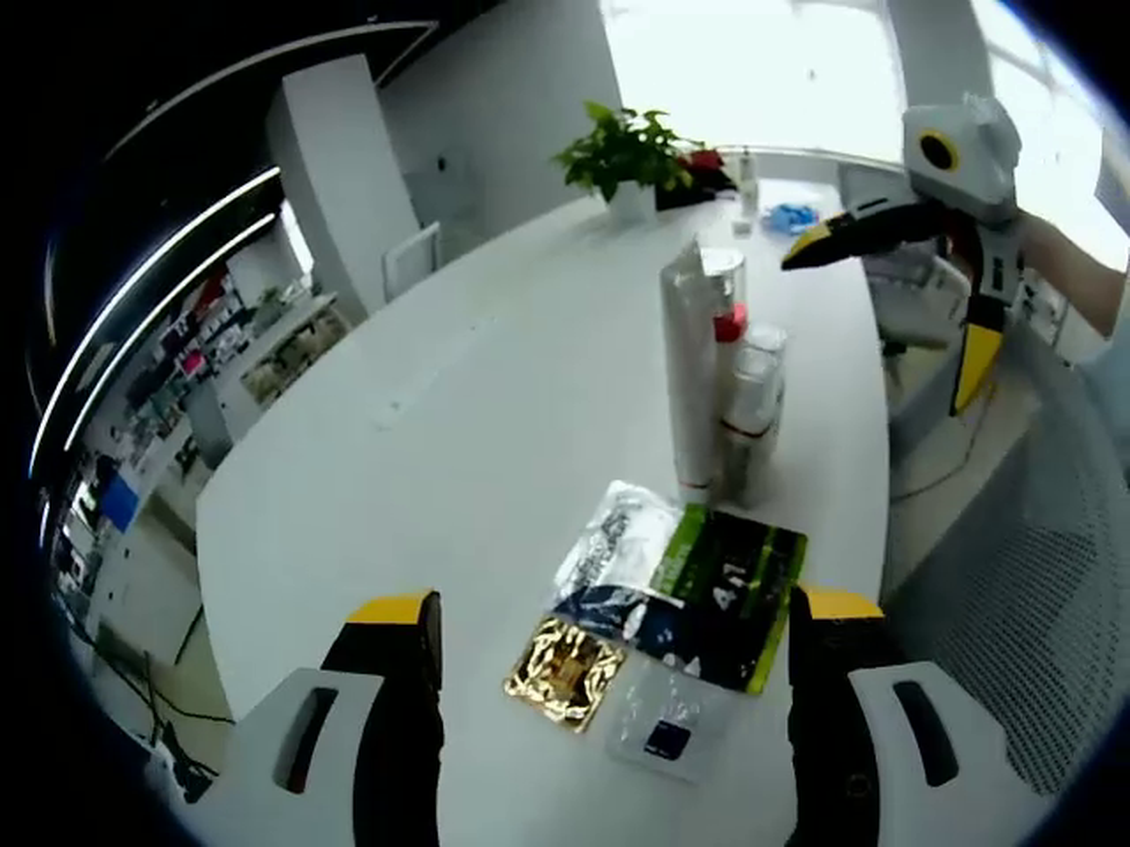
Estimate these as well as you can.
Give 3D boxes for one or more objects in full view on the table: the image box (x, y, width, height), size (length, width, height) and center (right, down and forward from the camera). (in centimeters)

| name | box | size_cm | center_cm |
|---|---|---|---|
| clear plastic bottle | [720, 323, 67, 183] | [6.1, 3.2, 11.9] | [12.4, 0.6, 22.2] |

